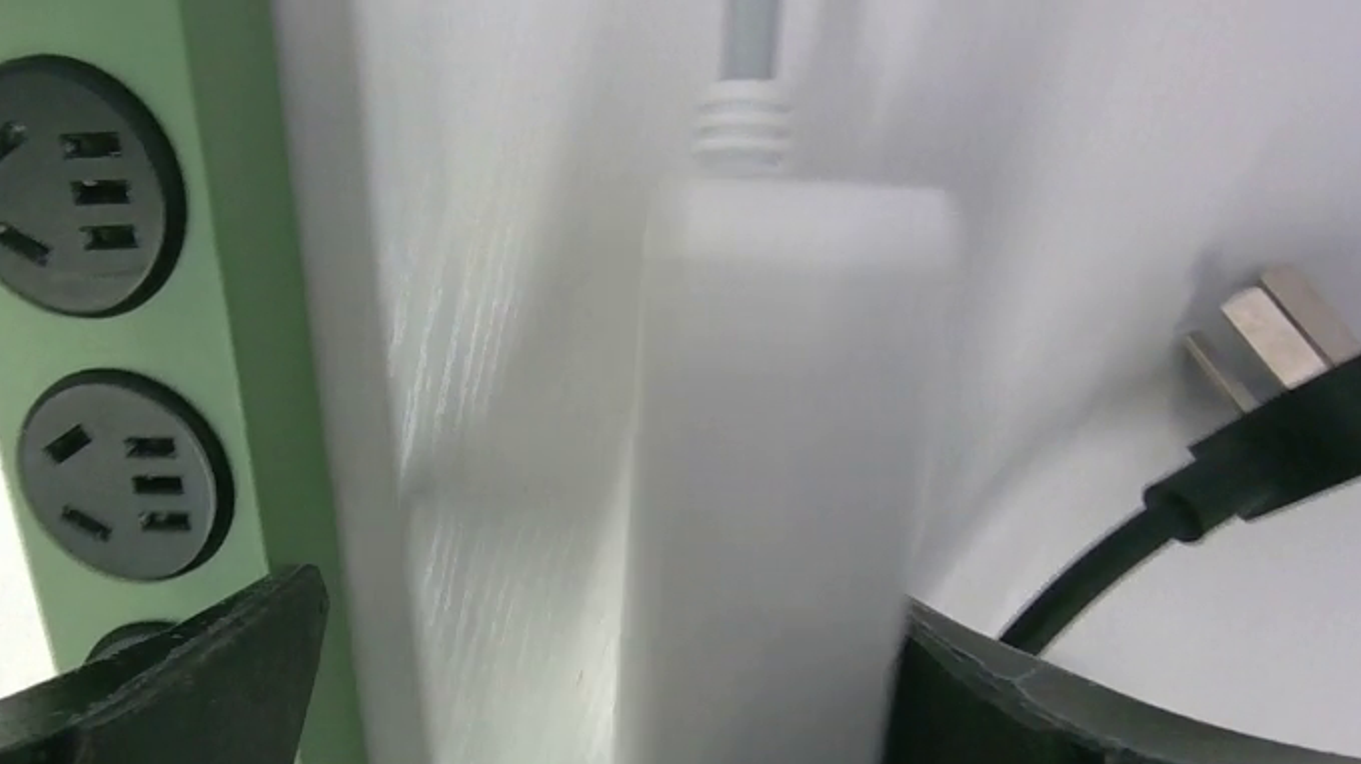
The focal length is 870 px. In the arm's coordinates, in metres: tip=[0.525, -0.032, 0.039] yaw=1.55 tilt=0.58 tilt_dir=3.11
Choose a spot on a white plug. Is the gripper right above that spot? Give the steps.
White plug: at (769, 559)
Spot straight below the gripper: (563, 521)
Error right in the picture ~ 0.026 m
Error up in the picture ~ 0.021 m (as if seen from straight overhead; perspective puts the point's pixel below the landing spot)
Picture right, in the arm's axes = (cos(yaw), sin(yaw)) = (cos(1.55), sin(1.55)) = (0.021, 1.000)
Picture up, in the arm's axes = (-sin(yaw), cos(yaw)) = (-1.000, 0.021)
Move = error right * picture right + error up * picture up = 0.026 * (0.021, 1.000) + 0.021 * (-1.000, 0.021) = (-0.020, 0.026) m
Target = tip + move = (0.525, -0.032) + (-0.020, 0.026) = (0.505, -0.006) m
Length of the move = sqrt((-0.020)**2 + 0.026**2) = 0.033 m
Lined up (within 0.02 m)? 0.033 >= 0.02, so no
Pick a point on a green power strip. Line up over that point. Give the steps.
Green power strip: at (229, 299)
Spot straight below the gripper: (563, 521)
Error right in the picture ~ -0.051 m
Error up in the picture ~ 0.048 m
Picture right, in the arm's axes = (cos(yaw), sin(yaw)) = (cos(1.55), sin(1.55)) = (0.021, 1.000)
Picture up, in the arm's axes = (-sin(yaw), cos(yaw)) = (-1.000, 0.021)
Move = error right * picture right + error up * picture up = -0.051 * (0.021, 1.000) + 0.048 * (-1.000, 0.021) = (-0.049, -0.050) m
Target = tip + move = (0.525, -0.032) + (-0.049, -0.050) = (0.476, -0.082) m
Length of the move = sqrt((-0.049)**2 + (-0.050)**2) = 0.070 m
Lined up before the move (within 0.02 m)? 0.070 >= 0.02, so no
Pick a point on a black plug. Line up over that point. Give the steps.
Black plug: at (1309, 399)
Spot straight below the gripper: (563, 521)
Error right in the picture ~ 0.121 m
Error up in the picture ~ 0.032 m
Picture right, in the arm's axes = (cos(yaw), sin(yaw)) = (cos(1.55), sin(1.55)) = (0.021, 1.000)
Picture up, in the arm's axes = (-sin(yaw), cos(yaw)) = (-1.000, 0.021)
Move = error right * picture right + error up * picture up = 0.121 * (0.021, 1.000) + 0.032 * (-1.000, 0.021) = (-0.029, 0.122) m
Target = tip + move = (0.525, -0.032) + (-0.029, 0.122) = (0.496, 0.090) m
Length of the move = sqrt((-0.029)**2 + 0.122**2) = 0.125 m
Lined up before the move (within 0.02 m)? 0.125 >= 0.02, so no
